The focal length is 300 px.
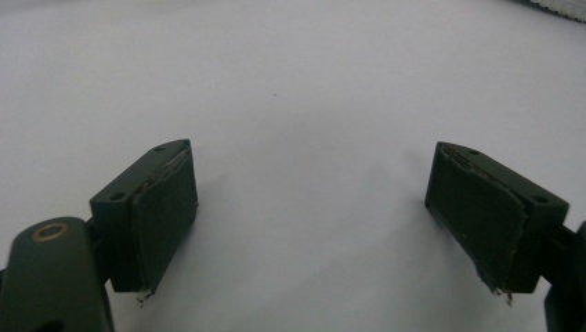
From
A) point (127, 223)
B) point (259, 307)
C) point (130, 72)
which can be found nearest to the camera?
point (127, 223)

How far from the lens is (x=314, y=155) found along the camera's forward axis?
11.7cm

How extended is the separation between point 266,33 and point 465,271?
0.142 meters

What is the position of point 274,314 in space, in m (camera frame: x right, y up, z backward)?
(-0.005, -0.043, -0.086)

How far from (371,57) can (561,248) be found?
11.9 centimetres

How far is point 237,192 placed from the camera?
108mm

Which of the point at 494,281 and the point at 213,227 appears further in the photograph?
the point at 213,227

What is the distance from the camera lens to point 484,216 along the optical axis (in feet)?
0.225

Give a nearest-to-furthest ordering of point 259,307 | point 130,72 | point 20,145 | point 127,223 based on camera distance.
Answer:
point 127,223 → point 259,307 → point 20,145 → point 130,72

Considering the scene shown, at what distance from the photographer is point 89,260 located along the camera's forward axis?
0.051 m

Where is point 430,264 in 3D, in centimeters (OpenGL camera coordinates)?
(4.4, -3.1, -9.5)

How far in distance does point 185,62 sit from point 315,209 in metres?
0.099

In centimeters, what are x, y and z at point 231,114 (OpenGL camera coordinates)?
(-2.6, 2.2, -12.9)

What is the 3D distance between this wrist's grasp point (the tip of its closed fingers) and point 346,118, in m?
0.032

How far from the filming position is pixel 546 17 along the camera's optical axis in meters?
0.175

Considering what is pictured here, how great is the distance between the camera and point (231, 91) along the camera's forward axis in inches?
5.35

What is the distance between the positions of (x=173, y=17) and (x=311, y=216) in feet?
0.465

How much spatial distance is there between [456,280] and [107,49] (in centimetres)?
18.4

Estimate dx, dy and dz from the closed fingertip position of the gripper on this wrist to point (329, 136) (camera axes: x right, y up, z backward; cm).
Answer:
(1.0, 0.8, -1.5)

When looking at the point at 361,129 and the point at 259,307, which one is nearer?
the point at 259,307

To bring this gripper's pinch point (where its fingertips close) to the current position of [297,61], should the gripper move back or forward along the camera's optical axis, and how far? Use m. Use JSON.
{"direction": "forward", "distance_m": 0.041}

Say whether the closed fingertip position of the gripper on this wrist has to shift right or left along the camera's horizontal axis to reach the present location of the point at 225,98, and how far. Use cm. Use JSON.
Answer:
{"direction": "left", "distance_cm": 3.5}

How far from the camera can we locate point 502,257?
6.3 cm

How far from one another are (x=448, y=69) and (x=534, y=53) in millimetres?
52

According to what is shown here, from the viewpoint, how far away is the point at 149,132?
0.401 ft

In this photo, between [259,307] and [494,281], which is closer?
[494,281]

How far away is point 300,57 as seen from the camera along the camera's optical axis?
0.494ft
